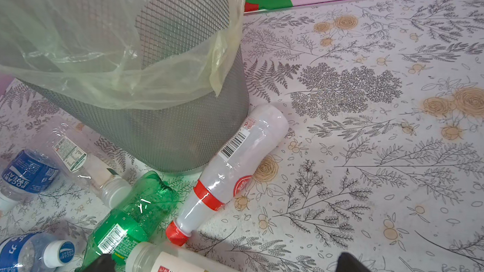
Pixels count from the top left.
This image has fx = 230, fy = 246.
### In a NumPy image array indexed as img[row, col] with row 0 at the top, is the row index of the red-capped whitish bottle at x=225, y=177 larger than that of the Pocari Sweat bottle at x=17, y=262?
no

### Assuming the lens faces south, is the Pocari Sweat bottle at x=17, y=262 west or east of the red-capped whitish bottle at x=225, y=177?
east

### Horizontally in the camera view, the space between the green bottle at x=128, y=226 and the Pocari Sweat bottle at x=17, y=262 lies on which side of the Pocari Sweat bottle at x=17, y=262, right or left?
right

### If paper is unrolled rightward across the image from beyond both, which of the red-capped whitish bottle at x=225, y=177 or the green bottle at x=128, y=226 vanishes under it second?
the red-capped whitish bottle

